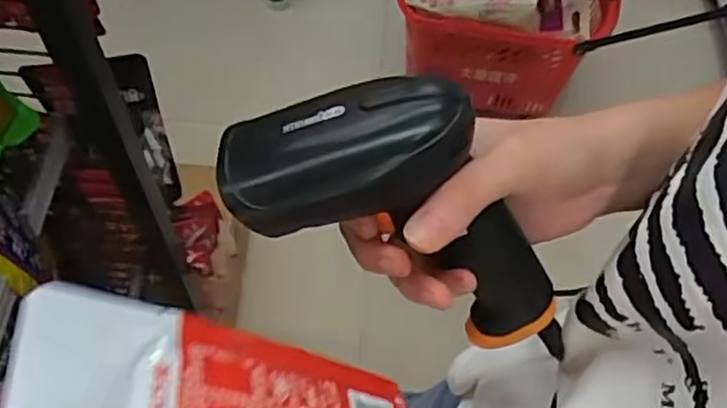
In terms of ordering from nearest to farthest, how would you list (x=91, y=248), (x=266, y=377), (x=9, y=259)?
1. (x=266, y=377)
2. (x=9, y=259)
3. (x=91, y=248)

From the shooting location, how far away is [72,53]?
591 mm

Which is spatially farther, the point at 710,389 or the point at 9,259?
the point at 9,259

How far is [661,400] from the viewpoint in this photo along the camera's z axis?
0.33m

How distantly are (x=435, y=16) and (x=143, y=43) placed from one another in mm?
982

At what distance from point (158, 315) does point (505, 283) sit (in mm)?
158

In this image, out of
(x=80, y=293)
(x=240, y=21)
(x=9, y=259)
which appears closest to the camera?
(x=80, y=293)

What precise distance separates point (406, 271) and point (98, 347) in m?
0.12

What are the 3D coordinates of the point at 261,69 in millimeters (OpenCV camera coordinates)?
(-301, -400, 2113)

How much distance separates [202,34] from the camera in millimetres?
2018

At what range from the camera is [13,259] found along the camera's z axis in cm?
70.3

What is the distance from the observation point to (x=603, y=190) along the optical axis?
330 mm

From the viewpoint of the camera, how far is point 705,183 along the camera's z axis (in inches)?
10.69

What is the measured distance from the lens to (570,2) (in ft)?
5.31

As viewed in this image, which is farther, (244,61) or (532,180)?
(244,61)

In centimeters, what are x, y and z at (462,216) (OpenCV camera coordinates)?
(3.8, 0.5, 27.3)

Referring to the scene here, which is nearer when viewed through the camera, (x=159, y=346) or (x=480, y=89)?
(x=159, y=346)

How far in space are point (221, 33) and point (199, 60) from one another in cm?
10.7

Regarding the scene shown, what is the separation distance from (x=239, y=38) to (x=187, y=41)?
0.490ft

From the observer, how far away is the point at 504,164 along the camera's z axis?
0.932 feet

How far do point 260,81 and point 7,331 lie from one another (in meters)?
1.55

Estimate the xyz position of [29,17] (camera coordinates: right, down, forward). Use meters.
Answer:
(-0.267, -0.149, 0.570)

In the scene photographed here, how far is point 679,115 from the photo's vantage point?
35.0 centimetres
